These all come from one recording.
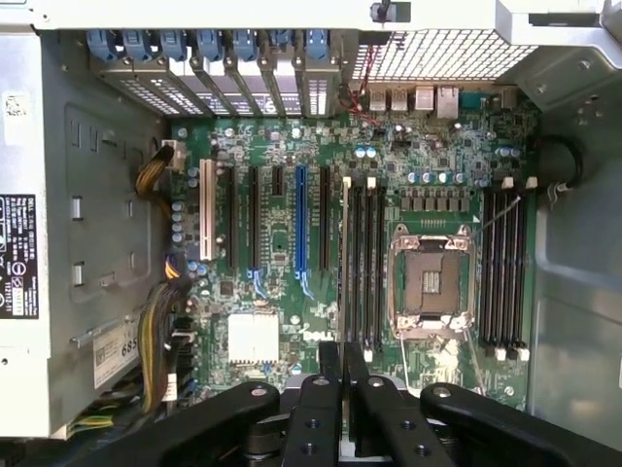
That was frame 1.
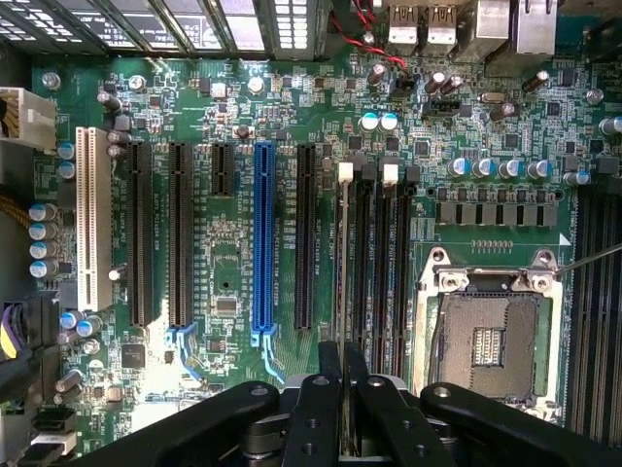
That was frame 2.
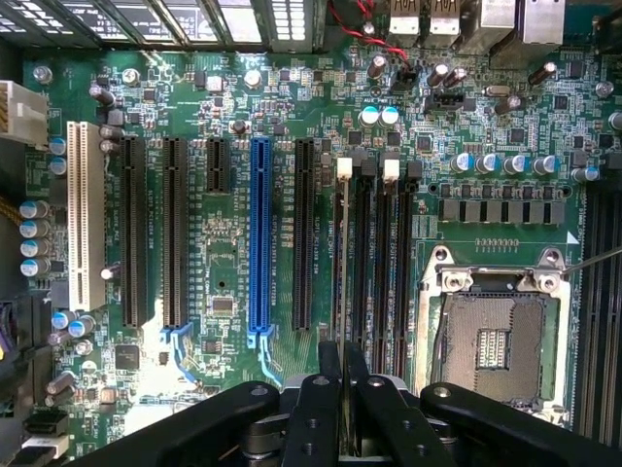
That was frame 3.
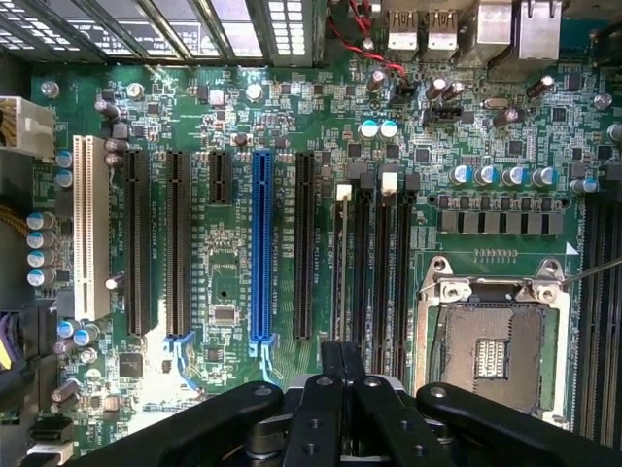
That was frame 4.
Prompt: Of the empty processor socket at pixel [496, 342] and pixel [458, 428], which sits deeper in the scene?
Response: the empty processor socket at pixel [496, 342]

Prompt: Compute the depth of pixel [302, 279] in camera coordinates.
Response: 18.6 centimetres

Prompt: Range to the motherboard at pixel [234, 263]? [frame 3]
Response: 18.7 centimetres

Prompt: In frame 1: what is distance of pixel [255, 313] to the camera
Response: 33.8 centimetres

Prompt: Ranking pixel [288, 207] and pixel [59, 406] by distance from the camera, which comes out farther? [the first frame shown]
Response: pixel [288, 207]

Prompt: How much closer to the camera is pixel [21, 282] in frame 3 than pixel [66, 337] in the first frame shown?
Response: 2.9 centimetres

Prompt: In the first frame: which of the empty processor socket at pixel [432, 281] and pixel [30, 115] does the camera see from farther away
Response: the empty processor socket at pixel [432, 281]

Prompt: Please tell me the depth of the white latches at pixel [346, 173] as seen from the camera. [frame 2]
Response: 17.1 centimetres

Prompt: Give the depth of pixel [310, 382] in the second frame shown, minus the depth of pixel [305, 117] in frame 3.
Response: -7.4 centimetres

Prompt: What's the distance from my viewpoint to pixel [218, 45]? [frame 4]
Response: 16.7 centimetres

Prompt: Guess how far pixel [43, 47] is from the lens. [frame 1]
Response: 18.8 centimetres

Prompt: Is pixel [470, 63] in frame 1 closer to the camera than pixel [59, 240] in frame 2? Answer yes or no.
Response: no

